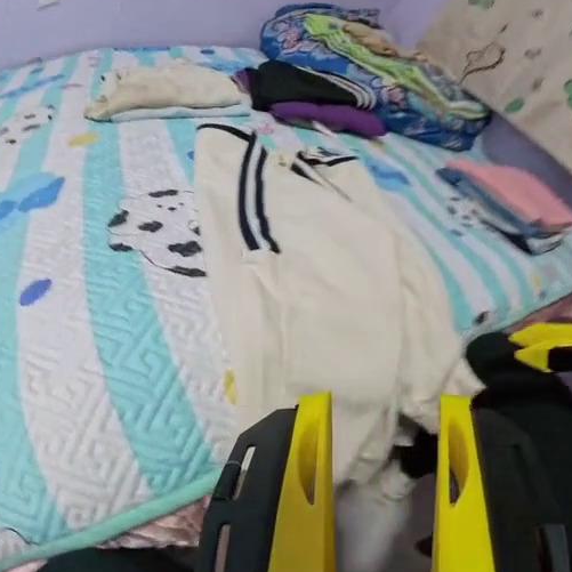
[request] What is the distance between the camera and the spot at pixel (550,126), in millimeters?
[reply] 1033 mm from the camera.
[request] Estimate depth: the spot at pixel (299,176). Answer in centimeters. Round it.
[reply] Its depth is about 69 cm.
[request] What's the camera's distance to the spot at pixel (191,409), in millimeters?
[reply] 332 mm.
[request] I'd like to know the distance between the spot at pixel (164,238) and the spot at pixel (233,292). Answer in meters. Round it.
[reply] About 0.14 m apart.
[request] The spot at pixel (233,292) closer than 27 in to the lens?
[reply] Yes.
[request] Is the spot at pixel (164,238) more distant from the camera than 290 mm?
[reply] Yes.
